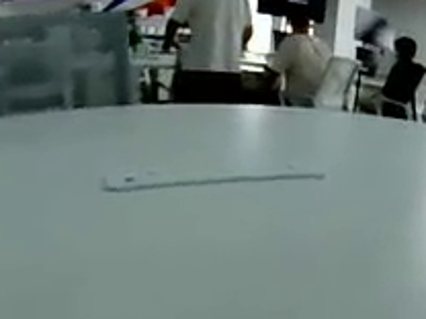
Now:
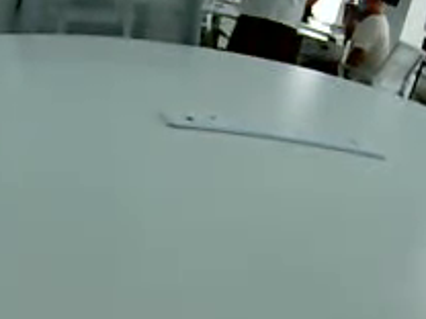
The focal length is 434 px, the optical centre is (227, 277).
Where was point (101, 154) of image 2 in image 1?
[55, 229]
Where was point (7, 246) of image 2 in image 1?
out of view
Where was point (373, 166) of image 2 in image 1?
[325, 185]
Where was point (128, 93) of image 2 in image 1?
[73, 163]
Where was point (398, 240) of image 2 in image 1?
[361, 253]
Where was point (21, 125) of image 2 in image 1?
out of view
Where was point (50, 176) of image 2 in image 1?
[8, 260]
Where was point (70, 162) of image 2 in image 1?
[26, 243]
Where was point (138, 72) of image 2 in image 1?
[81, 140]
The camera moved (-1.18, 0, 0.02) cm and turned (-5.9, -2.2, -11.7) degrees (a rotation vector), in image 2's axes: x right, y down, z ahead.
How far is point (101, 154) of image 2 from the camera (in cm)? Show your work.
In image 1: (55, 229)
Lens distortion: too large to triangulate
Depth ~ 32.8 cm
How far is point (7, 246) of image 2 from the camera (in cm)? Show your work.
In image 1: out of view, so can't triangulate
Depth ~ 22.4 cm
